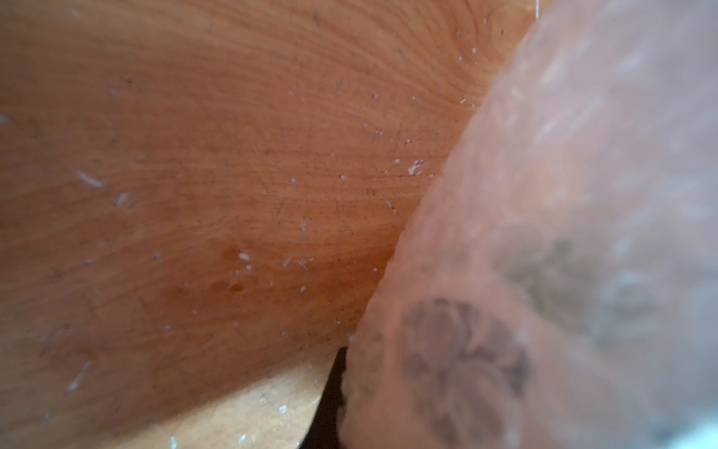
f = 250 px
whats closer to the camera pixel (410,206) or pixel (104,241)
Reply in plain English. That's pixel (104,241).
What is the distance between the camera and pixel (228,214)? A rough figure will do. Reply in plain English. Its depth is about 3 inches.
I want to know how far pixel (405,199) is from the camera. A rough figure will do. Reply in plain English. Around 4 inches.
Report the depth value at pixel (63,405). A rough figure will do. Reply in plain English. Its depth is about 3 inches.
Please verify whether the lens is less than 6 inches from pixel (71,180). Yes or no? Yes
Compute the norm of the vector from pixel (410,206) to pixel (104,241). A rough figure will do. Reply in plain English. About 4 inches.
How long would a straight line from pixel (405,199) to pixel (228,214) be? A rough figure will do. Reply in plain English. That's roughly 3 inches.
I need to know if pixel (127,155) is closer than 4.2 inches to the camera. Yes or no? Yes
